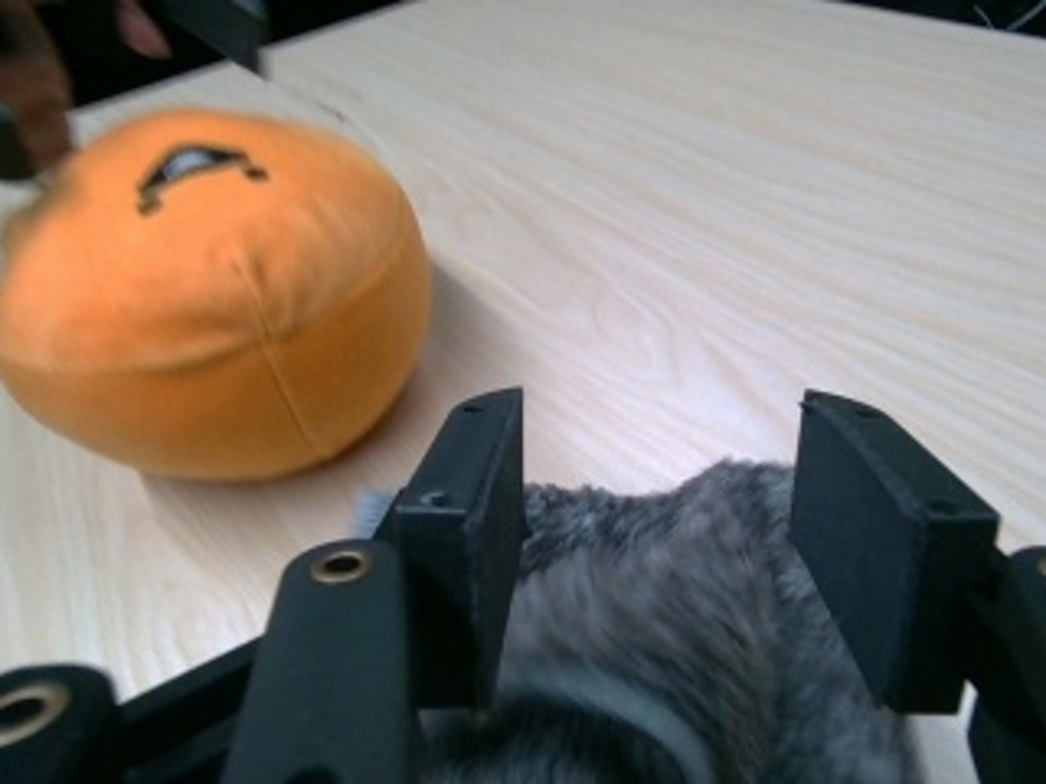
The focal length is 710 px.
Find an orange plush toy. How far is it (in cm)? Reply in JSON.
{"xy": [207, 308], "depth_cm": 17.2}
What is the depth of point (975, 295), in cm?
26.3
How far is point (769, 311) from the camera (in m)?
0.269
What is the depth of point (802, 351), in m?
0.252
